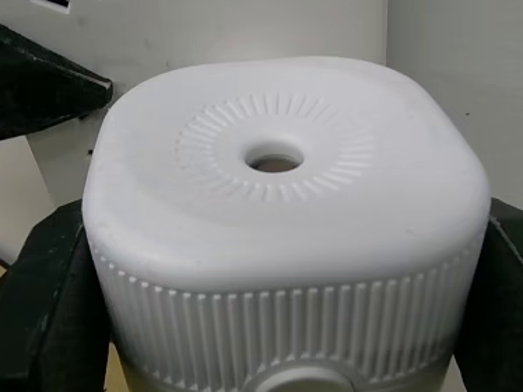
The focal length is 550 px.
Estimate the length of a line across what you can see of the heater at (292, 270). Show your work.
Actual span: about 4.9 cm
Opposite edges: (97, 270), (474, 270)
Span in the image = 474 - 97 = 377 px
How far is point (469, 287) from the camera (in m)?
0.076
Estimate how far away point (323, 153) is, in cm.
8.0
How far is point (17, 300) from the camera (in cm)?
6.7
